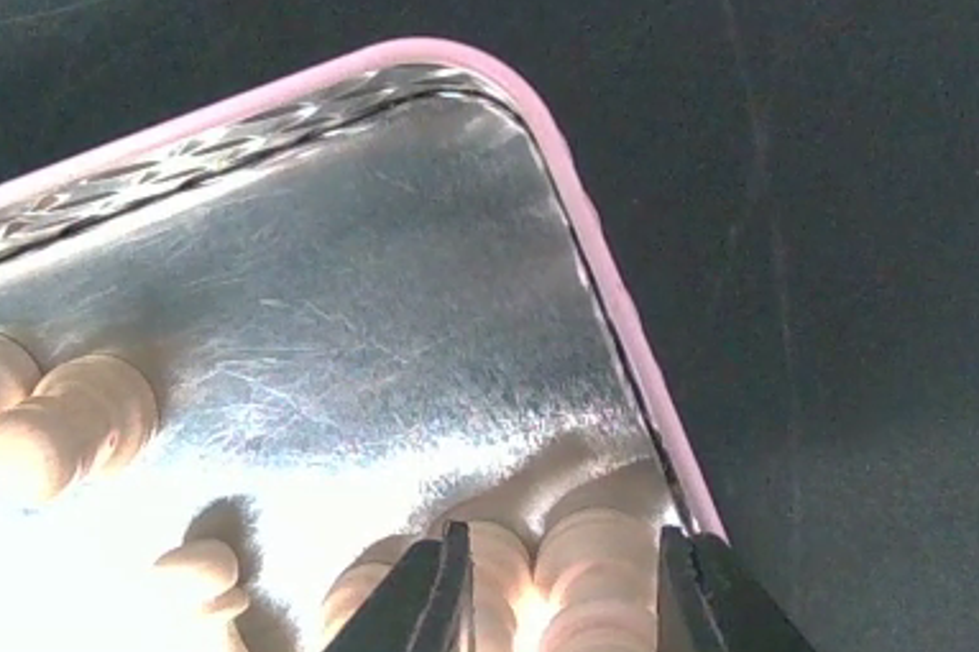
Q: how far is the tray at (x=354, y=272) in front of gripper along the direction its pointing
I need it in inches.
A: Around 2.0 in
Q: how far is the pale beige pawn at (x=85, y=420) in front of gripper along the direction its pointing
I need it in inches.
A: Around 1.1 in
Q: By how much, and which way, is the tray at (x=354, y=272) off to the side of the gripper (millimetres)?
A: Left by 29 mm
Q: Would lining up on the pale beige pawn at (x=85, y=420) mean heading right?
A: No
